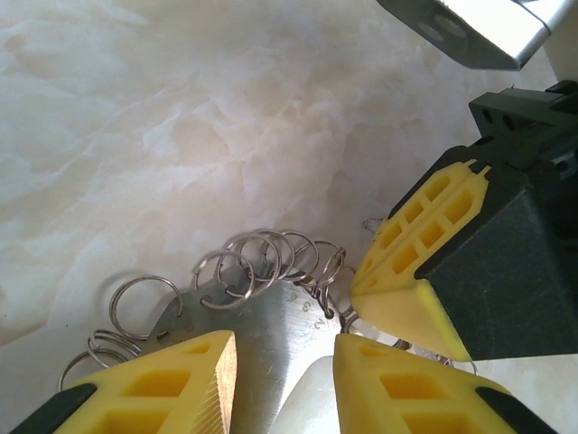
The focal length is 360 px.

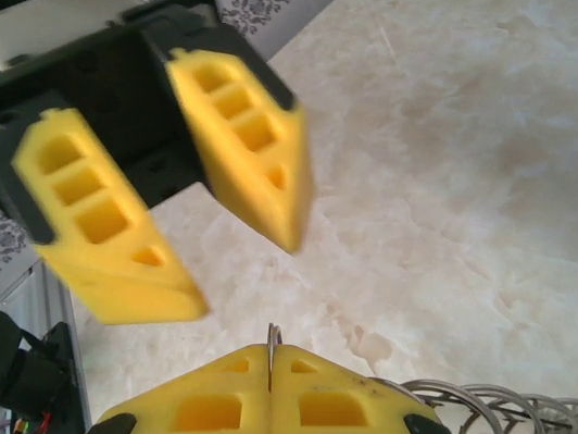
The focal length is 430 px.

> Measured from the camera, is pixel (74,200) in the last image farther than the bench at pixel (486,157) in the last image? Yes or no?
No.
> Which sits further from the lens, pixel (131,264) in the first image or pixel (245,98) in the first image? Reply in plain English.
Pixel (245,98) in the first image is the farther one.
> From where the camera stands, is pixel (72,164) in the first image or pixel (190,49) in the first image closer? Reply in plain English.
Pixel (72,164) in the first image is closest.
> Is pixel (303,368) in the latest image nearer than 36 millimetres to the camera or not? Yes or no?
No.
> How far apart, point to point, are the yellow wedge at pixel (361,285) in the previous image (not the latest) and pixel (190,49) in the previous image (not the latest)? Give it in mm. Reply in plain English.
About 133 millimetres.
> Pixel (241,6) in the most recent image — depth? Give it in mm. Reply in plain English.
732 millimetres or so.
